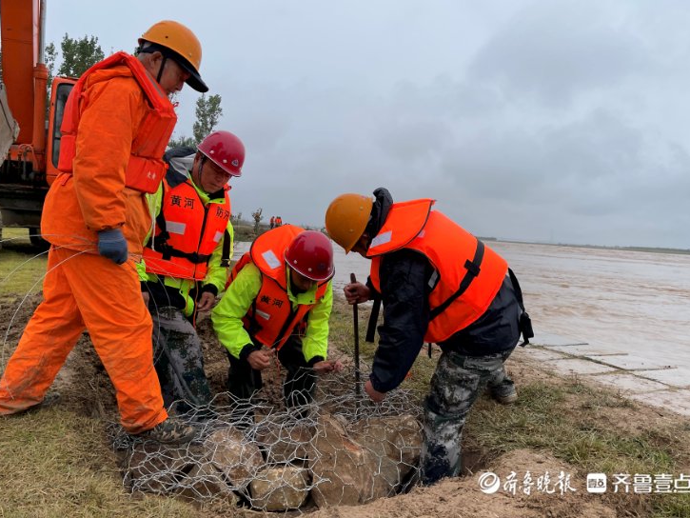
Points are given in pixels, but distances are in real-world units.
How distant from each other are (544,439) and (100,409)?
2904mm

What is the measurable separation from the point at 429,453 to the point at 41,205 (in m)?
10.8

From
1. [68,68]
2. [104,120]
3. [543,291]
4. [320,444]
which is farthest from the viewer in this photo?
[68,68]

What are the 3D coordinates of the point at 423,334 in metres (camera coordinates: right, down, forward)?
(0.46, 0.45, 3.10)

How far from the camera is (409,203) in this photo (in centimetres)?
326

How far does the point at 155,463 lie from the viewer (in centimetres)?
293

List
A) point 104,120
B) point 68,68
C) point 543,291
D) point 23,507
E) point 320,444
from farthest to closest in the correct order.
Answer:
1. point 68,68
2. point 543,291
3. point 320,444
4. point 104,120
5. point 23,507

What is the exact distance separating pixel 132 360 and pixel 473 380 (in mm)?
2028

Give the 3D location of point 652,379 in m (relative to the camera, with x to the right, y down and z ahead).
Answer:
(3.00, 1.17, 5.08)

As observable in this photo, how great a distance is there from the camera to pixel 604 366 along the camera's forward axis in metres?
5.54

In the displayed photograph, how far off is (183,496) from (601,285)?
1556cm

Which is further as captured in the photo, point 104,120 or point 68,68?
point 68,68

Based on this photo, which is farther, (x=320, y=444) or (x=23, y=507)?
(x=320, y=444)

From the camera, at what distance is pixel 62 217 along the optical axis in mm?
2785

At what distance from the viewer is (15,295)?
6132 millimetres

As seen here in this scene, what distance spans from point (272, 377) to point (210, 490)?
2127 millimetres

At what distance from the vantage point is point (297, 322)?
4099mm

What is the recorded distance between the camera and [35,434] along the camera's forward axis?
280 centimetres

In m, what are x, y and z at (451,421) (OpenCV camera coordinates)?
(0.68, 1.03, 3.31)

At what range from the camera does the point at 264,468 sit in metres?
2.97

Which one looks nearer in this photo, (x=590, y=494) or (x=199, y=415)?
(x=590, y=494)

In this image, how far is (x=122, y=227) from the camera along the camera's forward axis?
9.22 ft

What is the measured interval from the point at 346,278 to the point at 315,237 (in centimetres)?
866
